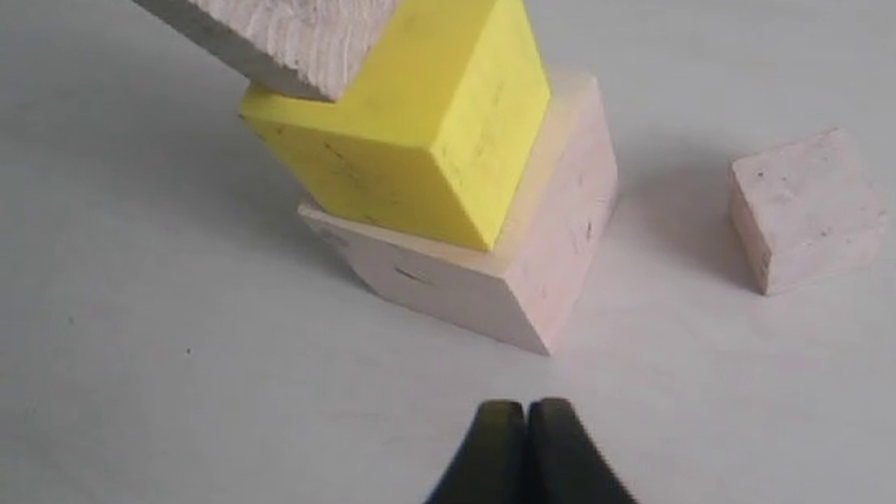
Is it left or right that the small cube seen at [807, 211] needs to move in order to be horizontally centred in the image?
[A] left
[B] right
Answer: A
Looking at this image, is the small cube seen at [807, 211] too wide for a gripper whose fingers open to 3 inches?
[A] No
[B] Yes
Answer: A
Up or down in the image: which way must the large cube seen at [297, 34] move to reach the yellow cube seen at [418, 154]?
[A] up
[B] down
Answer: B
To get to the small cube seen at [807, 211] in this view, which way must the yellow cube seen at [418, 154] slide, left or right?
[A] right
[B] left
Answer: A
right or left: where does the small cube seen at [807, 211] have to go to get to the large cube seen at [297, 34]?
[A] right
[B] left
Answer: B
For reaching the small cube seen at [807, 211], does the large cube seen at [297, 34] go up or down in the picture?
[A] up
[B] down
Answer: B
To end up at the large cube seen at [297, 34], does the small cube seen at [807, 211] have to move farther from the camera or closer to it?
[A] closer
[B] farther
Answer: A
